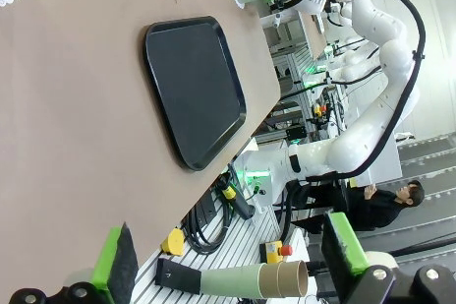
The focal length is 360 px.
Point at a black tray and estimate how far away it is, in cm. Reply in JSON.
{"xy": [187, 52], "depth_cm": 67.6}
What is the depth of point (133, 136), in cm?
48.4
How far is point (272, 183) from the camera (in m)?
1.12
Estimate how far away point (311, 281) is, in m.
1.38
